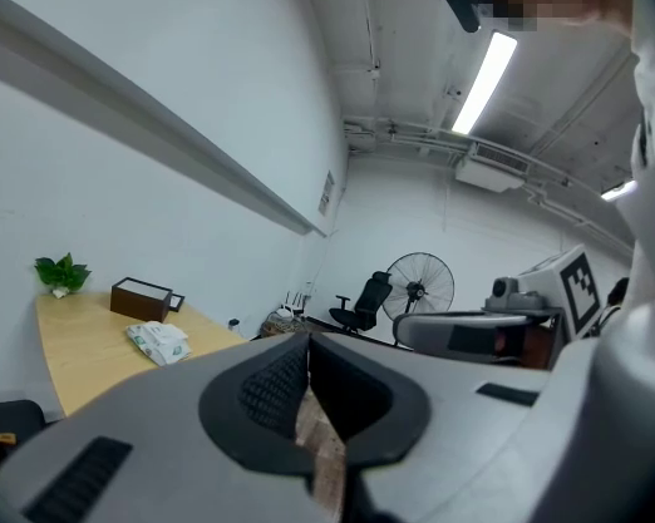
Q: Camera-to-standing fan range, in m?
A: 1.97 m
Q: Estimate the distance from the camera to the point at (187, 99). Use m.
A: 0.46 m
